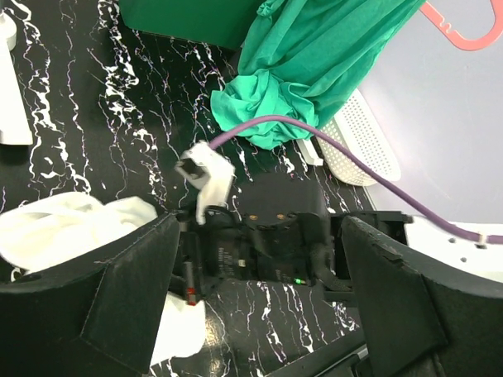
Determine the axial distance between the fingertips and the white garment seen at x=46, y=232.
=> Around 0.087 metres.
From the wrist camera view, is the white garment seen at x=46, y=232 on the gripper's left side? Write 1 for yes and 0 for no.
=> 1
